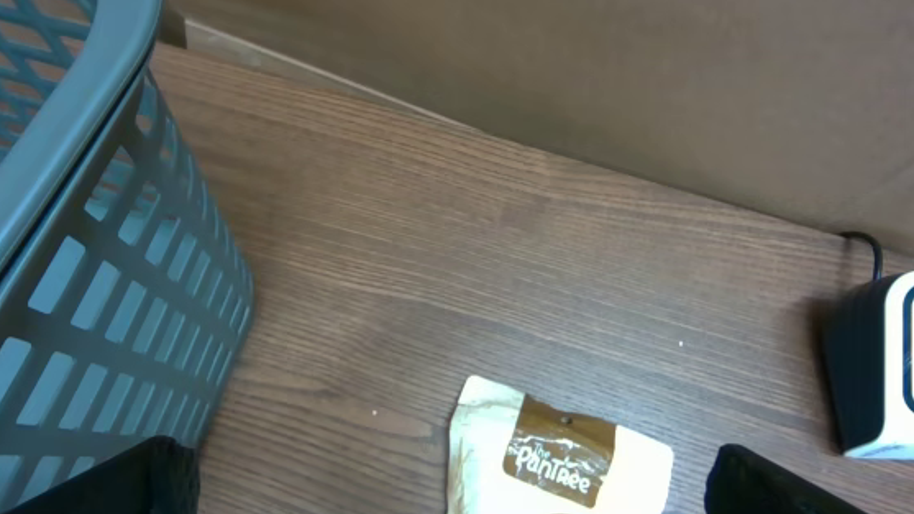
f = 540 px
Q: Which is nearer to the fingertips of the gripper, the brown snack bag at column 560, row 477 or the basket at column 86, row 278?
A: basket
